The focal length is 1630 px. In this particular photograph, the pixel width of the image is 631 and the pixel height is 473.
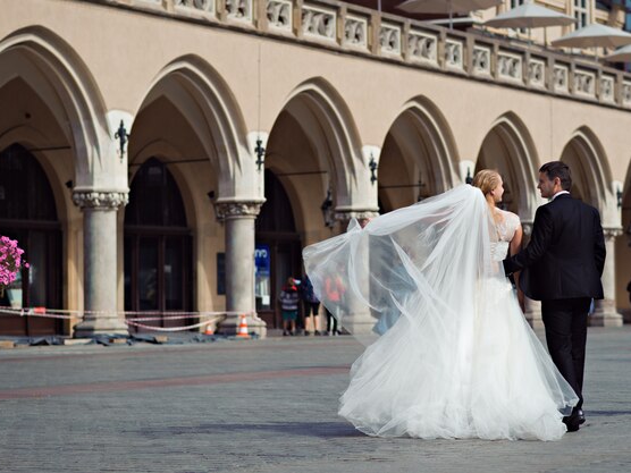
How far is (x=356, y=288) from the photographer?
1230cm

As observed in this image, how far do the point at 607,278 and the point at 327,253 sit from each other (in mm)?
35059

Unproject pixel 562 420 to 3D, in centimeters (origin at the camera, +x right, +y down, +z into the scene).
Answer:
(176, 131, 1163)

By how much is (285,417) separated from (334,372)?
23.2 feet

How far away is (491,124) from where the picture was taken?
4102cm

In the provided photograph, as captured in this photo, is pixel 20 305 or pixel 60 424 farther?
pixel 20 305

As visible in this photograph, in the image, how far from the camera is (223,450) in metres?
10.5

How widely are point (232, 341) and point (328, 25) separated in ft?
25.7

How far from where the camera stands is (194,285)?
3913 centimetres

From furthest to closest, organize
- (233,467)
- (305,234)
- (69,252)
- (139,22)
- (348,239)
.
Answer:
1. (305,234)
2. (69,252)
3. (139,22)
4. (348,239)
5. (233,467)

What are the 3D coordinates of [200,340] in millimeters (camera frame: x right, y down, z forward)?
(-2241, 2031, 31723)

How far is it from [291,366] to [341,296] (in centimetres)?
949

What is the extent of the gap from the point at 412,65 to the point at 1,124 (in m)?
9.67

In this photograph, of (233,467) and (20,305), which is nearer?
(233,467)

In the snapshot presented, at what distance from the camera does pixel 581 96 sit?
148ft

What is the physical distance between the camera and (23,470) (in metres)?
9.45

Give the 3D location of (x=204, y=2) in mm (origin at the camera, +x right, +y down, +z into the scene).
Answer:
(-2143, -4528, 31583)

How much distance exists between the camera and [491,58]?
41.0 meters

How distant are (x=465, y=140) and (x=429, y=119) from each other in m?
1.47

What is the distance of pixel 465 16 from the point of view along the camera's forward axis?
47835mm

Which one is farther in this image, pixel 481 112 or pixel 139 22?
pixel 481 112

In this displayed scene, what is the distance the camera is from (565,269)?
1186 cm

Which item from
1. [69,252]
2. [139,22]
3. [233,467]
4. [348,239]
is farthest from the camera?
[69,252]
